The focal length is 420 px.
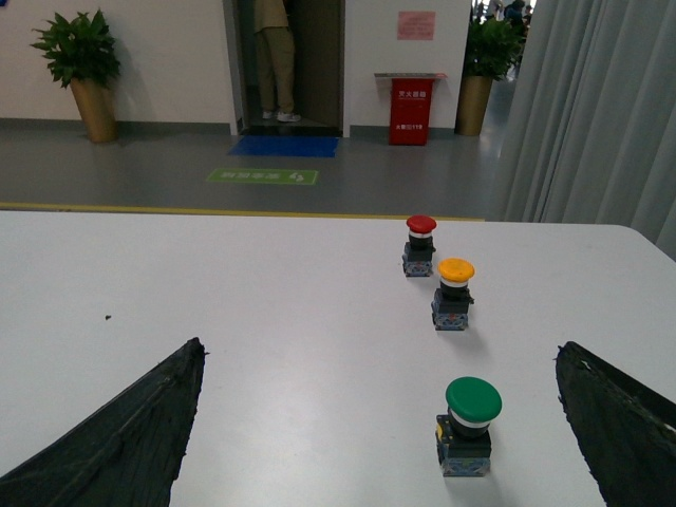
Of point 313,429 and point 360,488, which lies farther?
point 313,429

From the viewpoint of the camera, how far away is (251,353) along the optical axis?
16.94 inches

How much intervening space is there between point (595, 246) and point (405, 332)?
369 mm

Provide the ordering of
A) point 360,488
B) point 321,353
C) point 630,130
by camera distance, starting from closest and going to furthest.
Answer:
point 360,488
point 321,353
point 630,130

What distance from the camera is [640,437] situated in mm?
75

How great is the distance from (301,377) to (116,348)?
20.2 cm

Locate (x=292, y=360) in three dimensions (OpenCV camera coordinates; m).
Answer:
(-0.047, 0.102, 0.421)

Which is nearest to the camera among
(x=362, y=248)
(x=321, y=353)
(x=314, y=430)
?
(x=314, y=430)

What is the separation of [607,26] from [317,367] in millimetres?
1284

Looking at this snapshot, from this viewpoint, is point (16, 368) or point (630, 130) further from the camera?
point (630, 130)

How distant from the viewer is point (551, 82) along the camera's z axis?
1.49m

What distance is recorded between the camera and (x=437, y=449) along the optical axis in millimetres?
321

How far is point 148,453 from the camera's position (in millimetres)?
75

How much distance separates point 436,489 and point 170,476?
276 millimetres

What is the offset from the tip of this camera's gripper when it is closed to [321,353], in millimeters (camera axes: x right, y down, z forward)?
(-26, 74, 330)

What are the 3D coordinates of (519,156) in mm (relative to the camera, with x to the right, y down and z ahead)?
(750, -425, 1743)

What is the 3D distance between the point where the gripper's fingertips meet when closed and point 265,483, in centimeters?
26.3

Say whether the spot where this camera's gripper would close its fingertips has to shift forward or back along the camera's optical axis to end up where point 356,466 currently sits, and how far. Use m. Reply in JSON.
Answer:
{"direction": "forward", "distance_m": 0.222}

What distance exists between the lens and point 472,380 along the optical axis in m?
0.30

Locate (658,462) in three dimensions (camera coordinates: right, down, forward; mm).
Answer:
(55, 35, 72)

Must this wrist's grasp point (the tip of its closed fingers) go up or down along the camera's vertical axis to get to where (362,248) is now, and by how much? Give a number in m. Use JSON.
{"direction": "up", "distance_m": 0.037}

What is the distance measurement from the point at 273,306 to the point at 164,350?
5.00 inches

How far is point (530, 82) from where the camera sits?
1620 mm

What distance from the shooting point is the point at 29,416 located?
0.36 meters

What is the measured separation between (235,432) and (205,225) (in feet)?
1.34

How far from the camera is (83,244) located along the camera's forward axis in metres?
0.63

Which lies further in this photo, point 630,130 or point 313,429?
point 630,130
